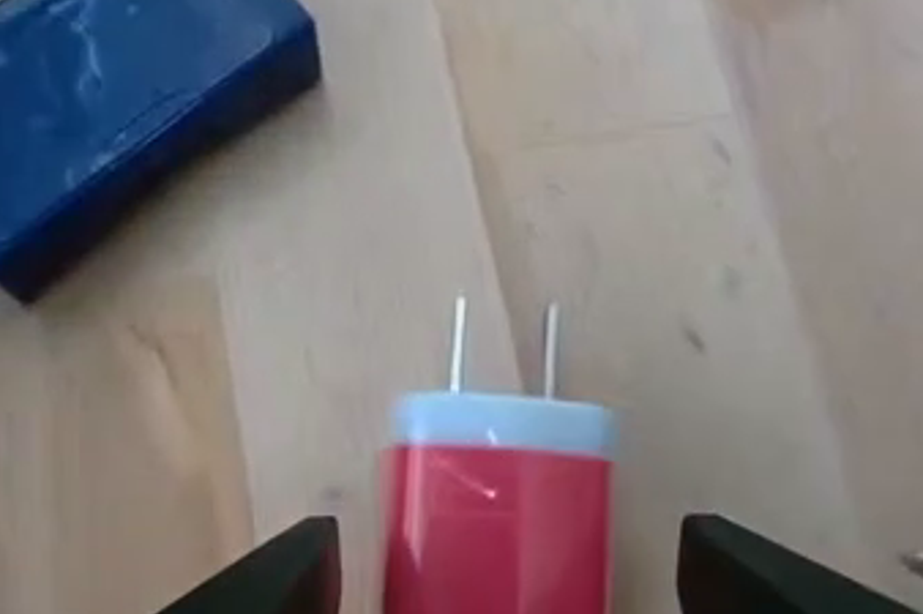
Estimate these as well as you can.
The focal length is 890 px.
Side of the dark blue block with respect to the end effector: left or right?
left
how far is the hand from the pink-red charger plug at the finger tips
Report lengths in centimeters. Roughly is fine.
1
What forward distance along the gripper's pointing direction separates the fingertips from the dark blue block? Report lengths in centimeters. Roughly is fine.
4
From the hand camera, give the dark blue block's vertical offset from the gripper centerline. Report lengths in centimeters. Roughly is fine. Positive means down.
-5
